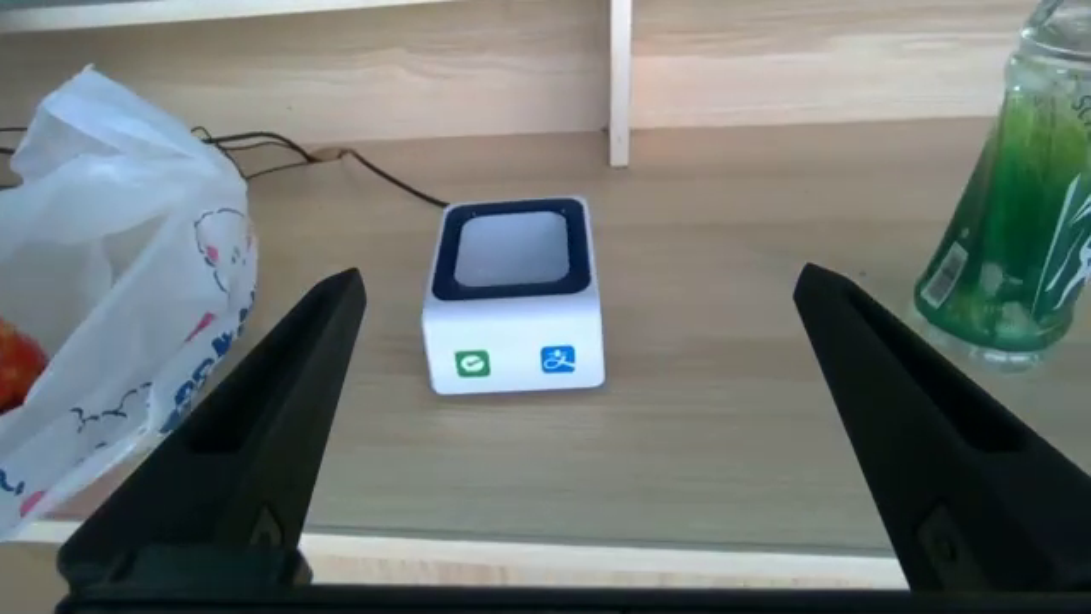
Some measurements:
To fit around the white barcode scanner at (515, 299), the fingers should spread 9.1 centimeters.
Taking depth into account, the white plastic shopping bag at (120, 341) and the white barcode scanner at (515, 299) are 21.0 centimeters apart.
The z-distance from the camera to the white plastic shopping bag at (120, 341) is 29.3 centimeters.
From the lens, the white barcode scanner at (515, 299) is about 28.7 centimeters away.
